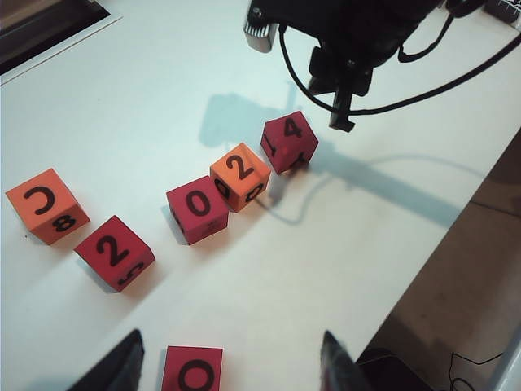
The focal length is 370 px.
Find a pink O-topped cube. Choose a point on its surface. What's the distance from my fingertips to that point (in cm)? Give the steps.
Where the fingertips would meet: at (231, 344), depth ≈ 9.5 cm
Pink O-topped cube: at (194, 371), depth ≈ 33.3 cm
Ahead = object depth - fingertip depth = 33.3 - 9.5 = 23.8 cm
Right of the fingertips ≈ -5.7 cm
Down from the fingertips ≈ 11.9 cm
Distance = √(ahead² + right² + down²) = √(23.8² + (-5.7)² + 11.9²) = 27.2 cm
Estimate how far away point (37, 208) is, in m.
0.371
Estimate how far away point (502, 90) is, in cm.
60.8
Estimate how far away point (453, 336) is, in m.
1.219
